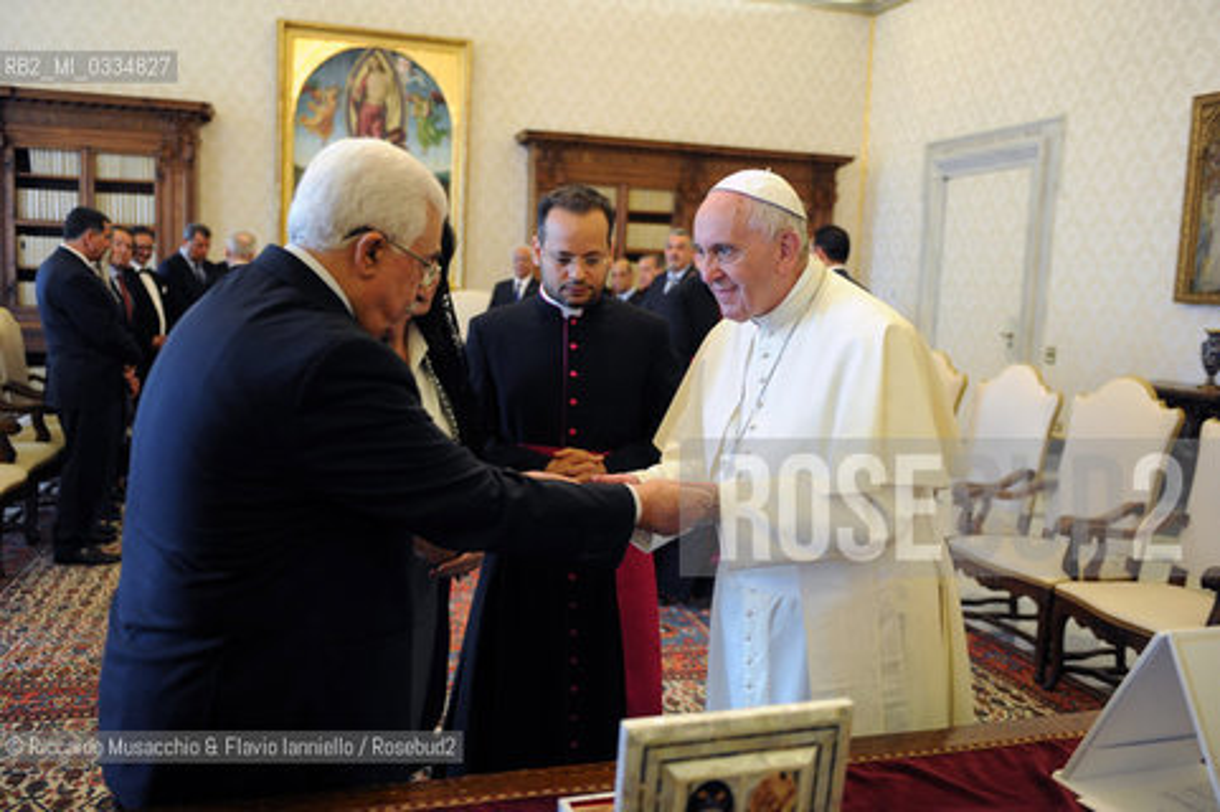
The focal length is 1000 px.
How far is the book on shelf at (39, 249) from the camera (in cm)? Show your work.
Edges: (17, 241), (61, 241)
Actual size ≈ 36.5 cm
Size in pixels = 61 - 17 = 44 px
Depth = focal length × actual size / size in pixels = 1000 × 36.5 / 44 = 829.5 cm
